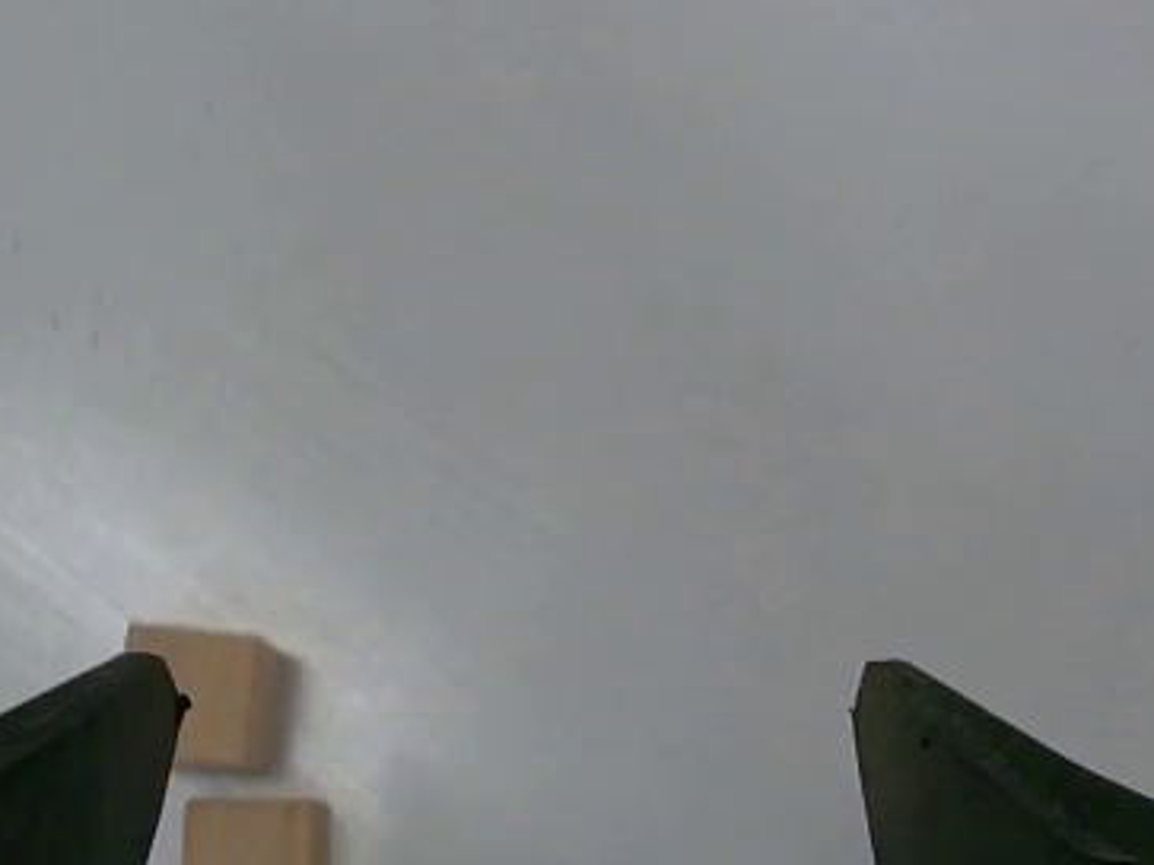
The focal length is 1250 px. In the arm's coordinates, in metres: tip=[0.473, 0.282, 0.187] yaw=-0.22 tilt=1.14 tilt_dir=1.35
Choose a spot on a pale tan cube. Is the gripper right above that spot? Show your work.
Pale tan cube: pixel (230, 675)
Spot straight below the gripper: (527, 779)
Gap right in the picture ≈ -0.067 m
Gap up in the picture ≈ 0.020 m
Picture right, in the arm's axes = (cos(yaw), sin(yaw)) = (cos(-0.22), sin(-0.22)) = (0.976, -0.218)
Picture up, in the arm's axes = (-sin(yaw), cos(yaw)) = (0.218, 0.976)
Move = gap right × picture right + gap up × picture up = -0.067 × (0.976, -0.218) + 0.020 × (0.218, 0.976) = (-0.061, 0.034) m
New position = tip + move = (0.473, 0.282) + (-0.061, 0.034) = (0.412, 0.316) m
Length of the move = √((-0.061)² + 0.034²) = 0.070 m
Lined up (within 0.02 m)? 0.070 ≥ 0.02, so no
